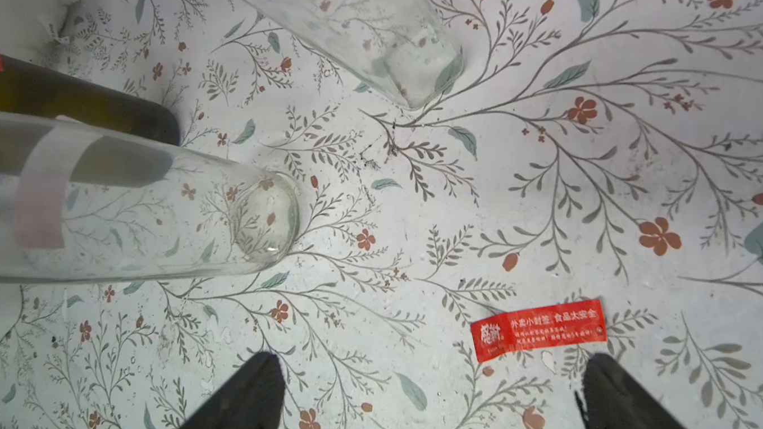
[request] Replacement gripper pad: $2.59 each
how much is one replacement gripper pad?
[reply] One replacement gripper pad costs $2.59.
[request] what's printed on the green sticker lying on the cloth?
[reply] it's red, with white Chinese text
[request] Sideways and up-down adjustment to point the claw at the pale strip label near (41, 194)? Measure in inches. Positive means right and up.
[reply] (-6.8, 0.1)
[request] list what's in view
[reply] Two clear containers, a dark cylindrical item, a small printed label, a floral-patterned surface and dark gripper tips at the bottom edge.
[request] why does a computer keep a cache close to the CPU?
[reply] It holds recently used data so the CPU doesn't have to wait on slower main memory.
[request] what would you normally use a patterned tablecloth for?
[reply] covering and protecting a table
